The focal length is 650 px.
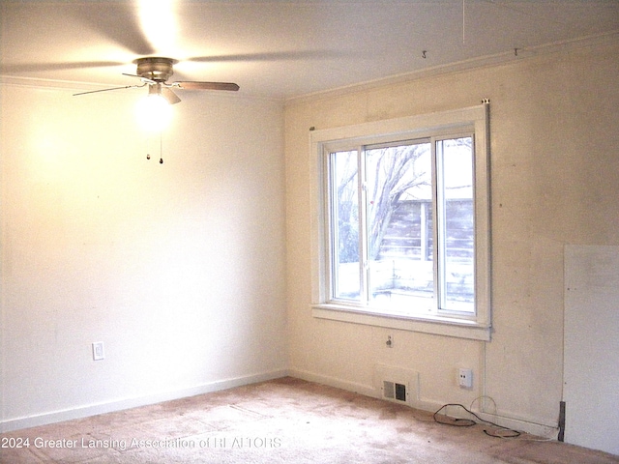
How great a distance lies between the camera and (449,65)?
4516 mm

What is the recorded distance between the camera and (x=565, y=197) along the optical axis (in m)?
4.02

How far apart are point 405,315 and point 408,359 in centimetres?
33

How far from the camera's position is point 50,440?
429 centimetres

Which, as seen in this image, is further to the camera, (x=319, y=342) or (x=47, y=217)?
(x=319, y=342)

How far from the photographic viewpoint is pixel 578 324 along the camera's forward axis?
12.9ft

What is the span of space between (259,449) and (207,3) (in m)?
2.62

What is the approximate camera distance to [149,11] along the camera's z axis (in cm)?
319

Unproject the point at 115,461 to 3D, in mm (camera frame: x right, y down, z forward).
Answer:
(-1162, 1377, 3900)

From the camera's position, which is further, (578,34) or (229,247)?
(229,247)

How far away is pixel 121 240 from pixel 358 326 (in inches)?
78.5

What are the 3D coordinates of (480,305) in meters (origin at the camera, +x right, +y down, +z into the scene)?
(1.16, 0.50, 4.42)

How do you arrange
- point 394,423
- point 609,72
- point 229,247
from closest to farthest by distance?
1. point 609,72
2. point 394,423
3. point 229,247

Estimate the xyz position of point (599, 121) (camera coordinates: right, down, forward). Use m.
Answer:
(1.72, -0.66, 3.86)

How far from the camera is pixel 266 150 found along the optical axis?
5797mm

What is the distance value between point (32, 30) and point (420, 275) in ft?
10.1

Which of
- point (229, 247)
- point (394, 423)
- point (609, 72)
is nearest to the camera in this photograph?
point (609, 72)

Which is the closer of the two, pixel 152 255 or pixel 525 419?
pixel 525 419

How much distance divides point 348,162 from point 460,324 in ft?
5.63

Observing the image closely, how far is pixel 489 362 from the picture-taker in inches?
173

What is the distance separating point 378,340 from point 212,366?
1426mm

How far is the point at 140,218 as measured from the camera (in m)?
5.10

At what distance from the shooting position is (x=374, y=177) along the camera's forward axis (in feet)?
17.4
